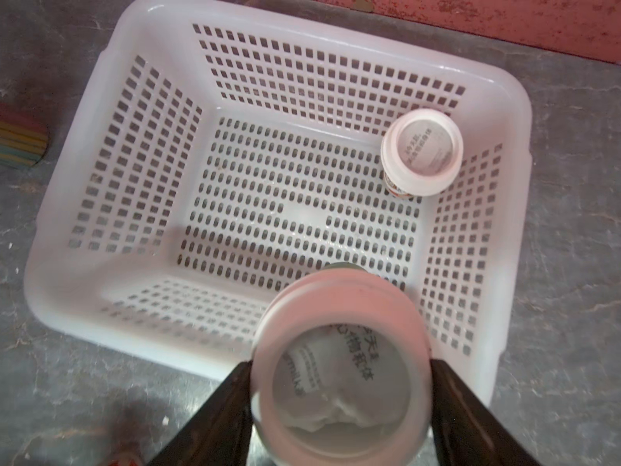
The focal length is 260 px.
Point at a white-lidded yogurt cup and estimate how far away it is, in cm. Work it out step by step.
Pixel: (422, 141)
Opposite edges: (380, 157), (462, 148)
Apparent size = sqrt((462 - 380)^2 + (157 - 148)^2) = 82 px
Real size: about 6.9 cm
Depth = focal length * real size / apparent size = 260 * 6.9 / 82 = 21.9 cm
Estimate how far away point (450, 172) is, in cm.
21.9
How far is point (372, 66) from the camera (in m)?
0.228
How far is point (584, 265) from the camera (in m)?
0.296
